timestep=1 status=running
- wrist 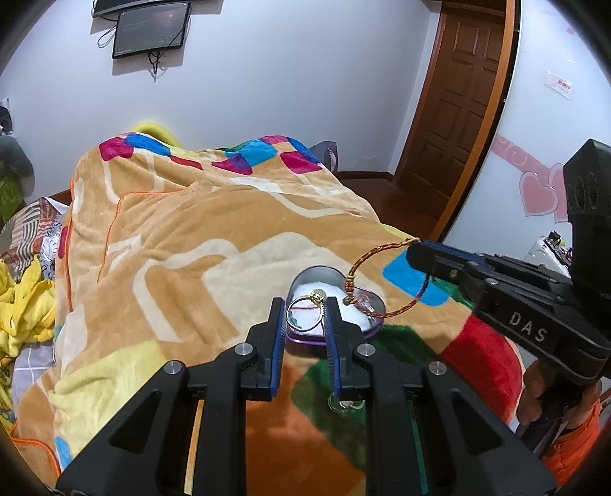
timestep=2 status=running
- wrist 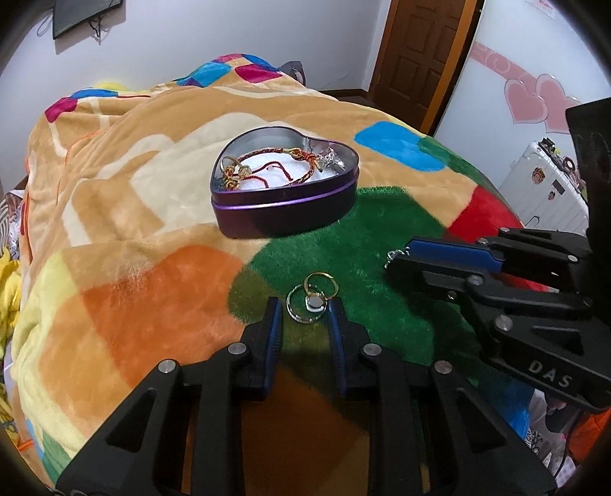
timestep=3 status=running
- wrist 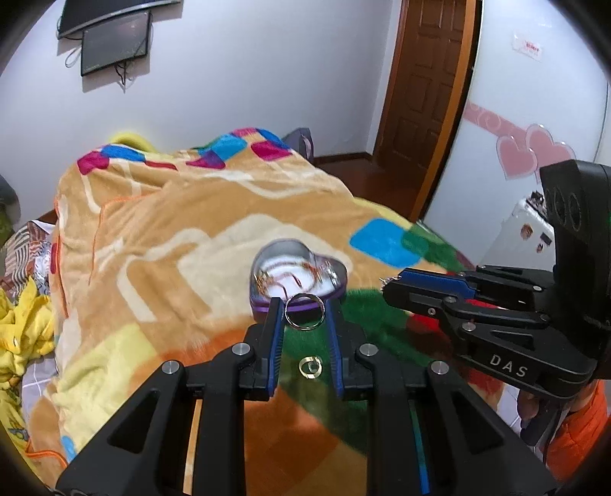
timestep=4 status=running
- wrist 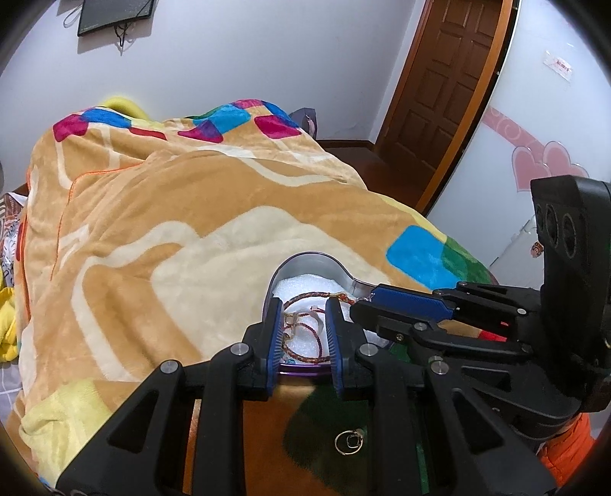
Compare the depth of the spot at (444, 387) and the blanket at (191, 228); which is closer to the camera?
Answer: the spot at (444, 387)
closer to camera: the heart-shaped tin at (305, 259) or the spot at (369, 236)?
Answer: the heart-shaped tin at (305, 259)
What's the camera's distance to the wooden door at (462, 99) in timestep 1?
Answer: approx. 127.0 cm
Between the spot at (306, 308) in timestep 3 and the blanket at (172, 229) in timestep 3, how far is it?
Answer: approx. 21.8 cm
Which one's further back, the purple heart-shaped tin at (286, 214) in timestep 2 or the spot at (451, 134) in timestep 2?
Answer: the spot at (451, 134) in timestep 2
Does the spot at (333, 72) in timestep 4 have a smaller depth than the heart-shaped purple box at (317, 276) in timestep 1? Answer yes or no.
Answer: no
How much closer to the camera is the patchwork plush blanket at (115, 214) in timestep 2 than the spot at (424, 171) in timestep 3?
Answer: 158.7 cm
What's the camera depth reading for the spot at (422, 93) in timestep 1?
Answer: approx. 157.5 cm
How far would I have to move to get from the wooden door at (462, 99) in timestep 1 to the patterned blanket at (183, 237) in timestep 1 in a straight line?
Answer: approx. 205.4 cm
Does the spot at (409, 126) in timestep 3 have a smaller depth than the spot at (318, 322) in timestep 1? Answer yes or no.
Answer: no
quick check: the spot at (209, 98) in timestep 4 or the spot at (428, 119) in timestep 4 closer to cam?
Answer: the spot at (209, 98) in timestep 4
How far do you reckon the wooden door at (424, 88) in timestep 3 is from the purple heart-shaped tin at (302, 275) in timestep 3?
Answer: approx. 198.9 cm
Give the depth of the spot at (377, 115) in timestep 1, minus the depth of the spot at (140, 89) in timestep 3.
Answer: 87.5 cm
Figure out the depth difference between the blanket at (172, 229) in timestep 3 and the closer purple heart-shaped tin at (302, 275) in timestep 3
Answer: approx. 4.4 cm
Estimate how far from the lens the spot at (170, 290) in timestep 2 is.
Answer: approx. 11.4 cm
